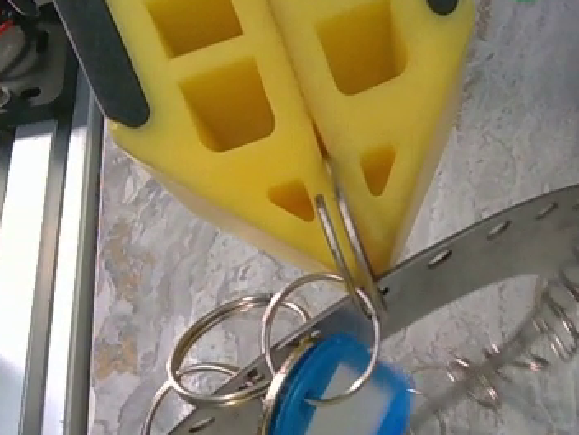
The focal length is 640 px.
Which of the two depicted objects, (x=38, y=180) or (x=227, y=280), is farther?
(x=38, y=180)

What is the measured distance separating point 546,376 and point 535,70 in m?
0.145

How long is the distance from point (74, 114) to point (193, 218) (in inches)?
3.82

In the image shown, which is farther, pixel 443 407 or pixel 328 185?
pixel 443 407

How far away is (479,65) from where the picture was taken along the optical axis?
29.9 cm

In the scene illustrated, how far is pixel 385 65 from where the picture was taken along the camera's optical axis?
9.4 centimetres

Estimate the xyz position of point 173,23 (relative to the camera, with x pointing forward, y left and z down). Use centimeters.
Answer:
(8.9, 1.5, -2.6)

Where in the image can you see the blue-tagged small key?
[338, 417]

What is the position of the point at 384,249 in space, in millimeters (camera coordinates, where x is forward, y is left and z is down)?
(88, -13, 4)

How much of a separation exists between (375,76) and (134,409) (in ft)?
0.635

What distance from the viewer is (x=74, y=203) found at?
30.7cm

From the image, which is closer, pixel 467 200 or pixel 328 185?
pixel 328 185

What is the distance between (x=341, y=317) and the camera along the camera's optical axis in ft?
0.328

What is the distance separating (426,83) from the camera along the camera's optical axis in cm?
8.6

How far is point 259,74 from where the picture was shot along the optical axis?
8.8 centimetres

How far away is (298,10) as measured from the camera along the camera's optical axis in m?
0.085

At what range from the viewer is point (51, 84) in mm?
338

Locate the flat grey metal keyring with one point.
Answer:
(522, 231)

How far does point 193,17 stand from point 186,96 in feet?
0.036
